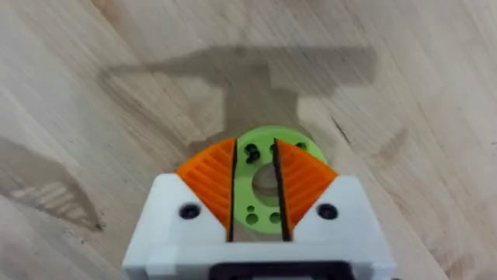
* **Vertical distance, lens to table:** 0.23 m
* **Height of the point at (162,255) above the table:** 0.15 m
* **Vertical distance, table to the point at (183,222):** 0.13 m
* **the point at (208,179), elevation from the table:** 0.10 m
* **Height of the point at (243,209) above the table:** 0.05 m
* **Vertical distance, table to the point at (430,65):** 0.00 m
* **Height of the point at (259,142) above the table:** 0.05 m
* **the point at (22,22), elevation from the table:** 0.00 m
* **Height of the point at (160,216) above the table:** 0.13 m
